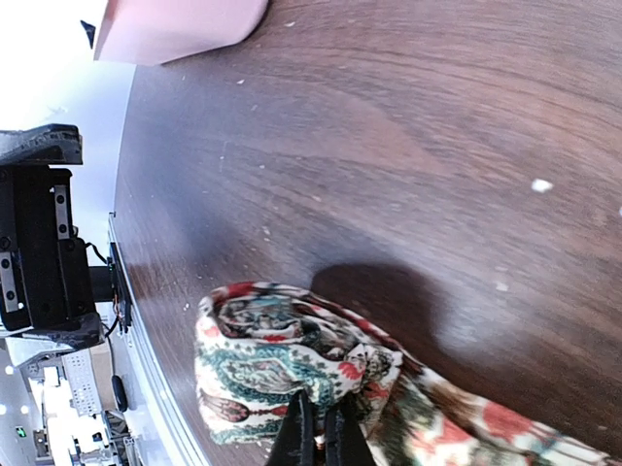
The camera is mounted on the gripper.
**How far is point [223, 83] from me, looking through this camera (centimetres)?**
In camera coordinates, point [223, 83] has a depth of 18.8 cm.

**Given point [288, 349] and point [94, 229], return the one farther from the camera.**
As for point [288, 349] and point [94, 229], the farther away is point [94, 229].

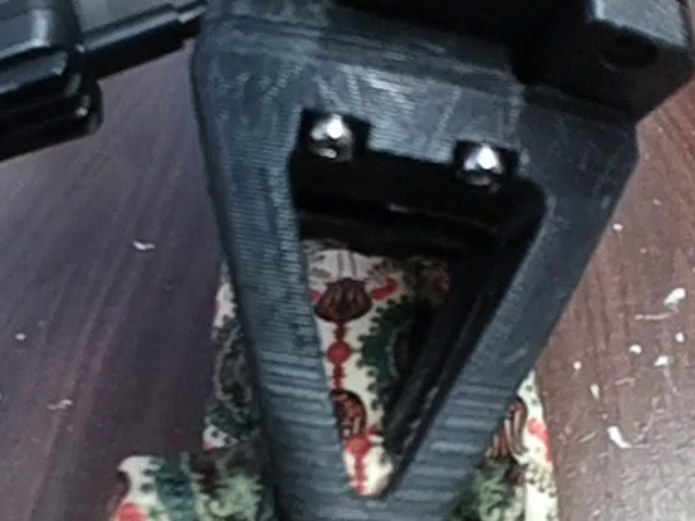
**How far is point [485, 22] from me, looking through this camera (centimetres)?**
In camera coordinates, point [485, 22] has a depth of 8.2 cm.

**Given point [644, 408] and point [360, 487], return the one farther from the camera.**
As for point [644, 408] and point [360, 487], the farther away is point [644, 408].

